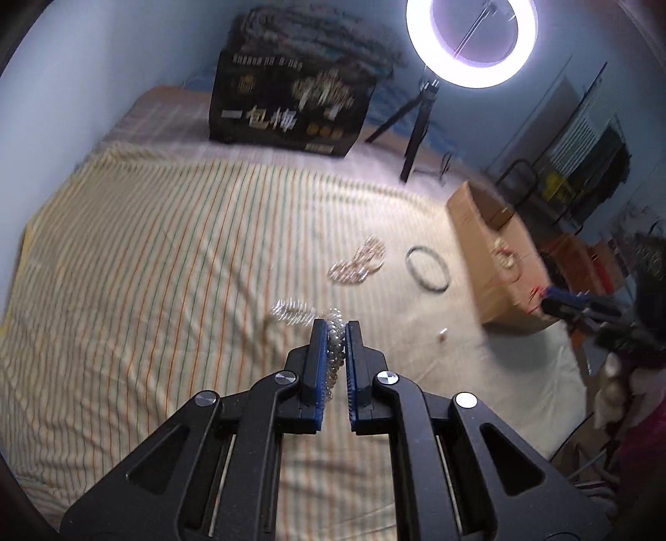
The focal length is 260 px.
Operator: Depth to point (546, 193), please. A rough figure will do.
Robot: About 164 centimetres.
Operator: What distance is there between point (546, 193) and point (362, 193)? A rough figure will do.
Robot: About 231 centimetres.
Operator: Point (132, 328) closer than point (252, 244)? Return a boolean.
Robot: True
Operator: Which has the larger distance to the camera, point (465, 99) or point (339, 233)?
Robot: Point (465, 99).
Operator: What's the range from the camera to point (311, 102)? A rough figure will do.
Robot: About 33 centimetres.
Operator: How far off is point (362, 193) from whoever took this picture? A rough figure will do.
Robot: About 37 centimetres.
